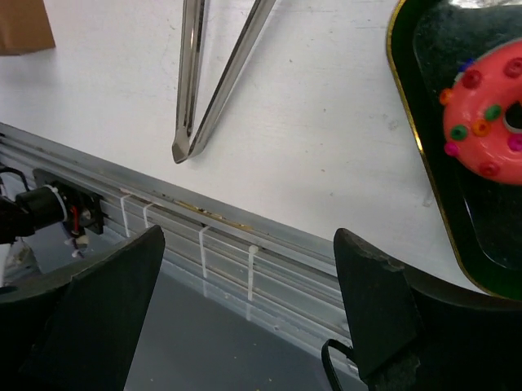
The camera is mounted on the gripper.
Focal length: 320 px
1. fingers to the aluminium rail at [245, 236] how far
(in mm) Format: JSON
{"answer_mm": 177}
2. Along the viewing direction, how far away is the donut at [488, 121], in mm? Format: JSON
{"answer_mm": 146}
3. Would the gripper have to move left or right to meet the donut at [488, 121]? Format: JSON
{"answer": "right"}
